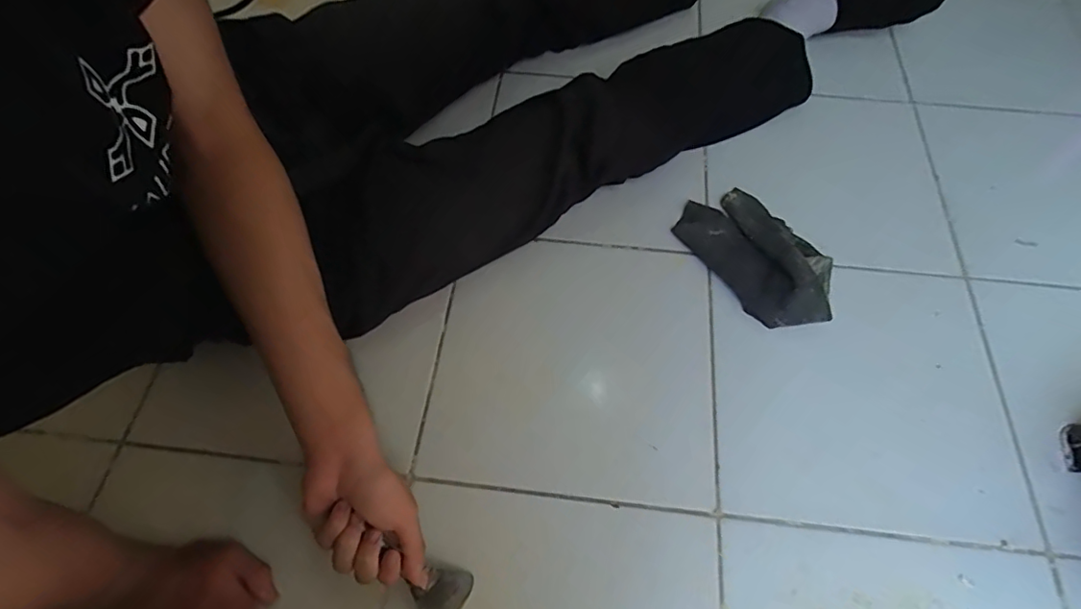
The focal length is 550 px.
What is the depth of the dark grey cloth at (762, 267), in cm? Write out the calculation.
Edge pixels: (686, 203), (831, 319)
True size ≈ 21.6 cm
Size in the image = √((831 - 686)² + (319 - 203)²) = 186 px
Depth = focal length × true size / size in the image = 550 × 21.6 / 186 = 63.9 cm
